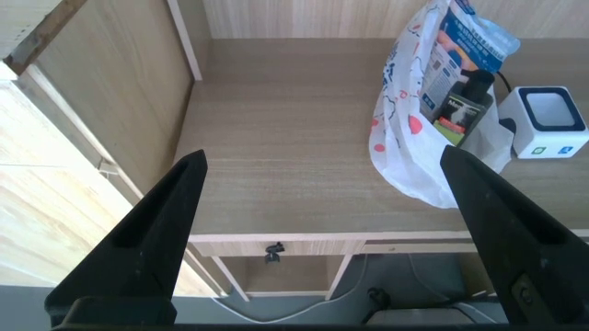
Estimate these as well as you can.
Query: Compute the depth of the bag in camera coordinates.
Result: about 40.9 cm
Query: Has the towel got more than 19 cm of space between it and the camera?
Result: can't see any towel
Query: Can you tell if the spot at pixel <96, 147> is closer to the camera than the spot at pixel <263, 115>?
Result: yes
